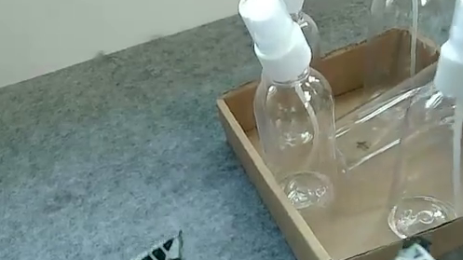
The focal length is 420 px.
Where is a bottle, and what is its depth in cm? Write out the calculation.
Pixel: (293, 105)
Edge pixels: (254, 104), (331, 92)
Span in pixels = sqrt((331 - 254)^2 + (104 - 92)^2) = 78 px
Physical span: about 4.1 cm
Distance = focal length * physical span / span in pixels = 420 * 4.1 / 78 = 22.1 cm
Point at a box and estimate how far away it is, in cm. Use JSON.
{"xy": [347, 259], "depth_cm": 19.9}
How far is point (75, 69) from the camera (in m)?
0.450
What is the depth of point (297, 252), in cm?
23.4
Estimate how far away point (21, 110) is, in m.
0.418
